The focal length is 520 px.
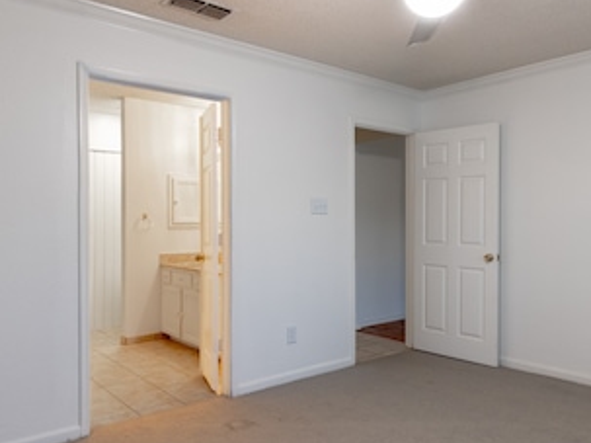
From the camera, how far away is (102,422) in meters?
3.09

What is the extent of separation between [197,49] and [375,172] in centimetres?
358

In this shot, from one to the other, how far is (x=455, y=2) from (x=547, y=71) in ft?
7.99

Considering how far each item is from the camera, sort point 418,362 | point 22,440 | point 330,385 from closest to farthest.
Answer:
1. point 22,440
2. point 330,385
3. point 418,362

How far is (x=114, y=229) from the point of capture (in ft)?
20.3

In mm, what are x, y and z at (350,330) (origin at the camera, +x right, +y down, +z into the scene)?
(458, 923, 4299)

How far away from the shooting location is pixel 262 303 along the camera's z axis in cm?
373

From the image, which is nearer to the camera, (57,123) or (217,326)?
(57,123)

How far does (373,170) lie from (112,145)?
10.3ft

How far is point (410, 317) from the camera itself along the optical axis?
16.3 feet

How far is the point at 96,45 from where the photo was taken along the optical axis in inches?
119

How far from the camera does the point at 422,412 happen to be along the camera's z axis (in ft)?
10.5

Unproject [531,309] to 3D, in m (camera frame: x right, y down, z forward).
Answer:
(1.90, 0.72, 4.15)

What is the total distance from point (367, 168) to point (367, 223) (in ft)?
2.23

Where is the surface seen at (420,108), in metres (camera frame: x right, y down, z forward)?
(1.17, -1.04, 4.98)

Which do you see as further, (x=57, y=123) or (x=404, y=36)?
(x=404, y=36)

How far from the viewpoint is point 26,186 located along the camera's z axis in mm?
2744

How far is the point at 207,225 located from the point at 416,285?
216 cm

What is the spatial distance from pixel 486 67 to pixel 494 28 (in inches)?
34.0

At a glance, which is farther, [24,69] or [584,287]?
[584,287]

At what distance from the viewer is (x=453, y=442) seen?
2771 mm

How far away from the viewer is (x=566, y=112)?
401 centimetres

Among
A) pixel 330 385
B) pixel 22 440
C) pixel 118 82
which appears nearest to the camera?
pixel 22 440
